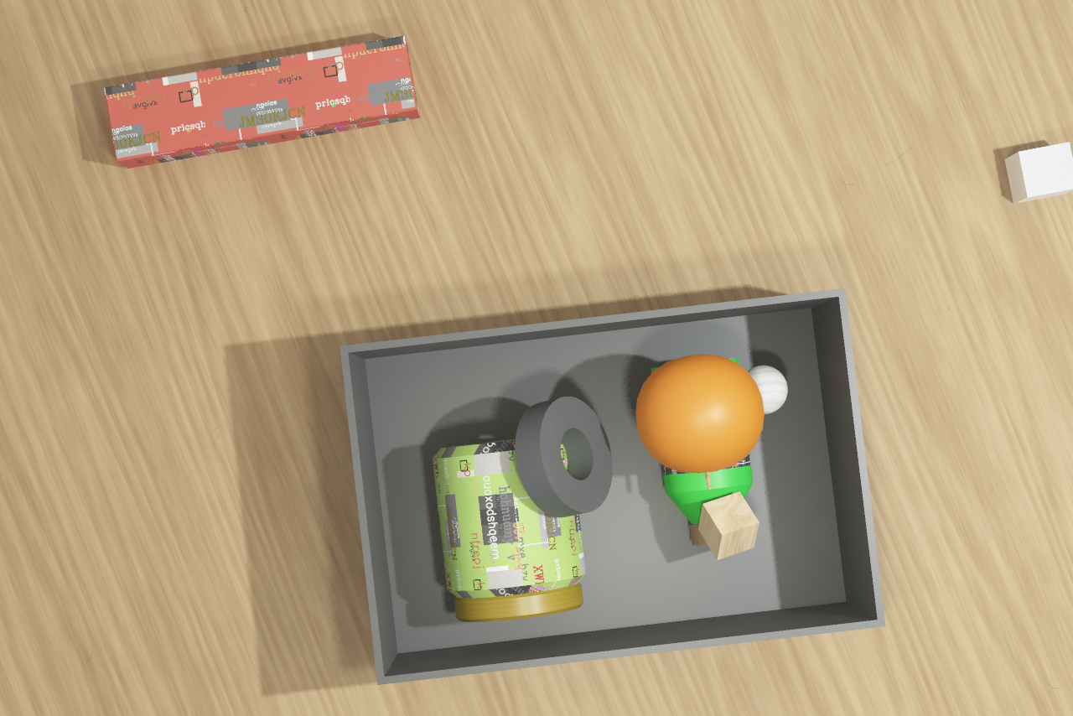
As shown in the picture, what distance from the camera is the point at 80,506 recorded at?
129.1 centimetres

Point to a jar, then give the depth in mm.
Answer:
(503, 538), 1201 mm

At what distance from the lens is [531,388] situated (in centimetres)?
129.1

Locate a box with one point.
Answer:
[261, 102]

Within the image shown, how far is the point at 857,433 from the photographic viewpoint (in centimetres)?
117.4

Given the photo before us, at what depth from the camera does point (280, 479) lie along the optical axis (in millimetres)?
1292

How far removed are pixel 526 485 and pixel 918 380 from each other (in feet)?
0.929

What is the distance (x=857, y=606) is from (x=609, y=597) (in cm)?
16.0

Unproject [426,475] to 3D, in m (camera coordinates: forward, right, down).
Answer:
(1.289, -0.071, 0.076)

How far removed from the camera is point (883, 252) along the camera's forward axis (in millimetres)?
1297

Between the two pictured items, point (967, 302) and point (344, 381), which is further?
point (967, 302)

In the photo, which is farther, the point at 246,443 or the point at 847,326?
the point at 246,443

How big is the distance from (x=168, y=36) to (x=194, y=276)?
15.8cm

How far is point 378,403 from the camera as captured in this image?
4.235ft

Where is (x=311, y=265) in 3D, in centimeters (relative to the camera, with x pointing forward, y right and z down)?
(129.7, -14.6, -6.0)

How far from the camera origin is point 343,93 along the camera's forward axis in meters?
1.263

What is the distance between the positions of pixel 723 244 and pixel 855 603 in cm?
24.5

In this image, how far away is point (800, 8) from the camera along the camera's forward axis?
1.302 meters
